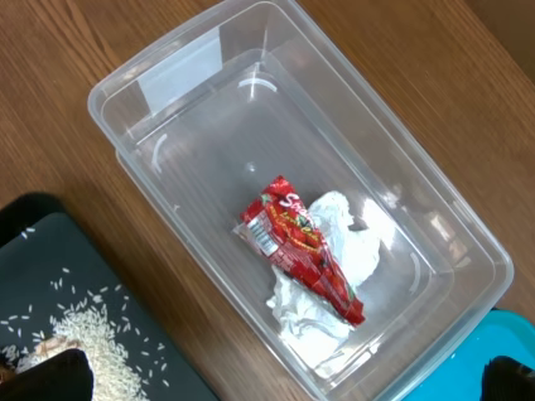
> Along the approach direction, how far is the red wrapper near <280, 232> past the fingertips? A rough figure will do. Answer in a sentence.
In the pointing direction, the distance still to close between the jaws and the red wrapper near <280, 232> is 0.23 meters.
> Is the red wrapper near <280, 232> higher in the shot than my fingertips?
Yes.
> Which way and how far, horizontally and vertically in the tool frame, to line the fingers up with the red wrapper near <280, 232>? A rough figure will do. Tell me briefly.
You'd move 0.01 meters to the left and 0.08 meters down.
